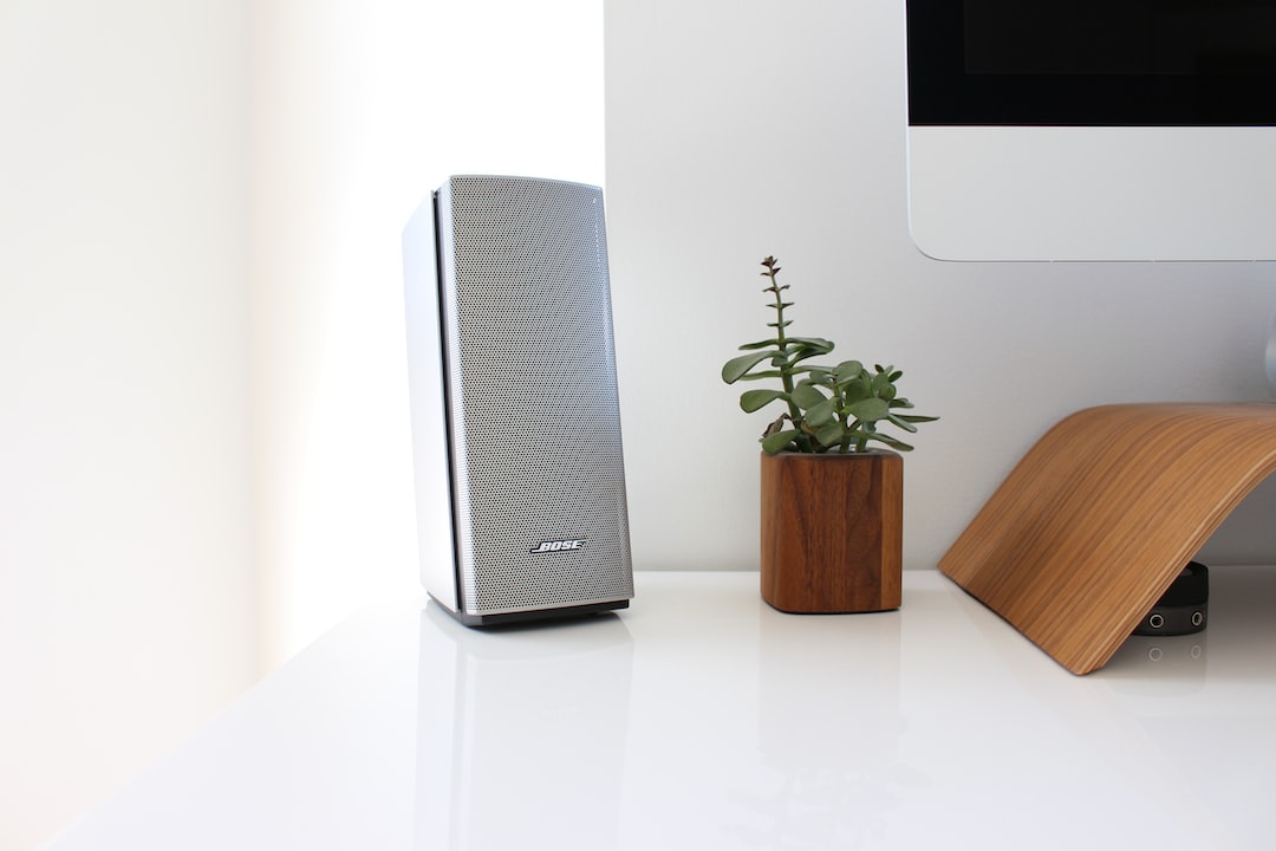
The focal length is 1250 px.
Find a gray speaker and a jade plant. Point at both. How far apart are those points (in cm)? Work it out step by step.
Gray speaker: pixel (514, 402), depth ≈ 60.2 cm
Jade plant: pixel (816, 389), depth ≈ 66.2 cm
Offset across the image ≈ 15.5 cm
Depth offset = 66.2 − 60.2 = 6.0 cm
Straight-line distance = √(offset across the image² + depth offset²) = √(15.5² + 6.0²) = 16.6 cm
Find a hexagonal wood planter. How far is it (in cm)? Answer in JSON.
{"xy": [832, 531], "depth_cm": 63.0}
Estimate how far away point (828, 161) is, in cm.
77.5
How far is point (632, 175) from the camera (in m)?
0.773
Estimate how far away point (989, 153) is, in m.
0.581
